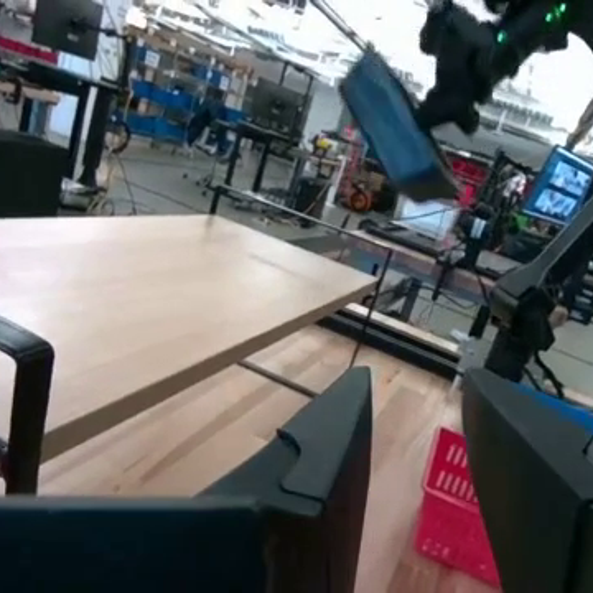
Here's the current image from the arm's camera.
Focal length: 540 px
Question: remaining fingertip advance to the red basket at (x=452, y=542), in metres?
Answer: Something like 0.207 m.

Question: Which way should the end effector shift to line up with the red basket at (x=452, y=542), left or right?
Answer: The answer is right.

